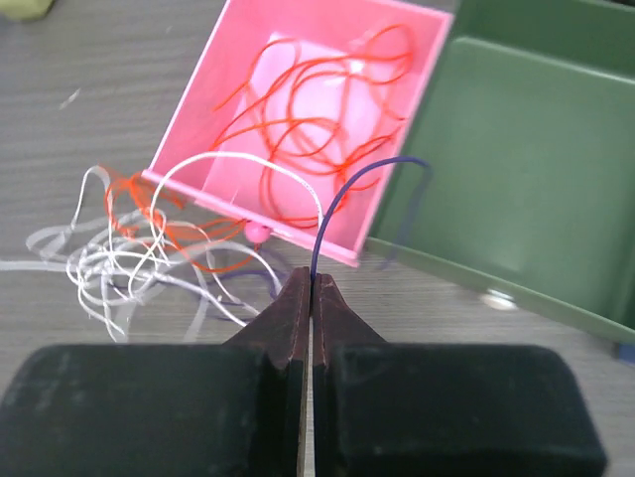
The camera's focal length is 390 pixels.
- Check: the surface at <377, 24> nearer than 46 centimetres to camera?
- yes
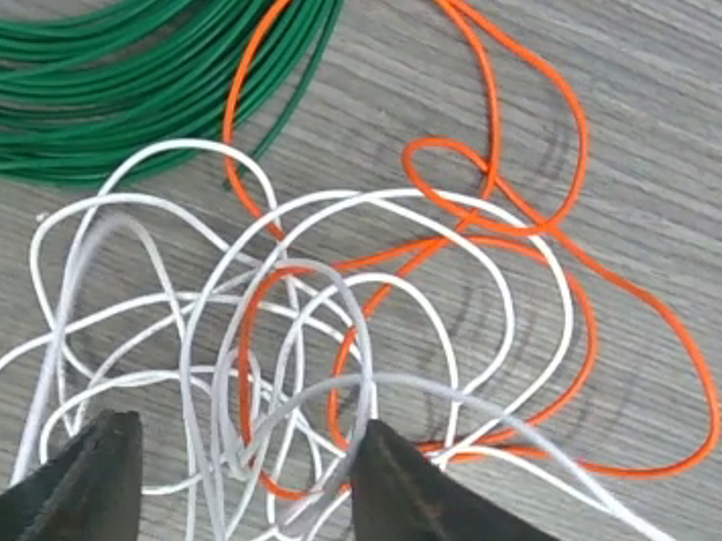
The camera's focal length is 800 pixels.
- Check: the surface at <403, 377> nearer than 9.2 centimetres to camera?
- no
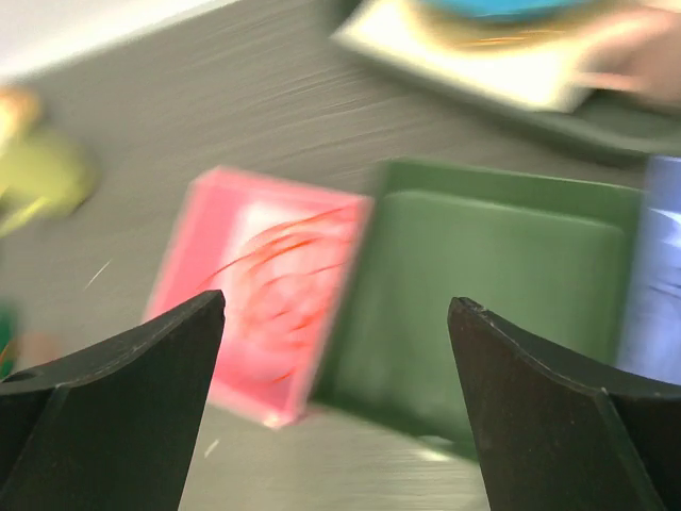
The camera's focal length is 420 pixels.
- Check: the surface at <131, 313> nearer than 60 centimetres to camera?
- yes
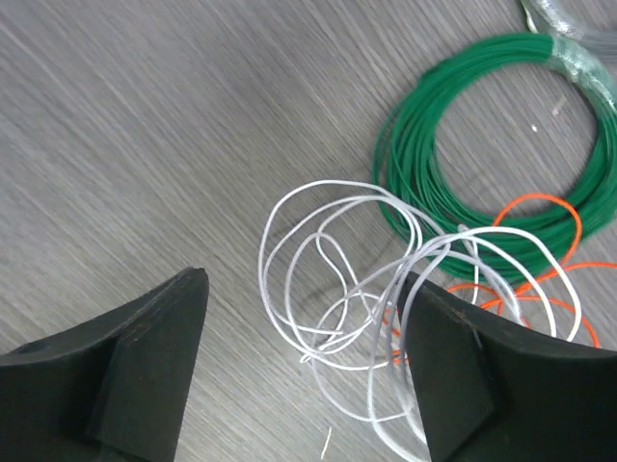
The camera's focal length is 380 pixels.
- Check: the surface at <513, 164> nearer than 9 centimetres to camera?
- no
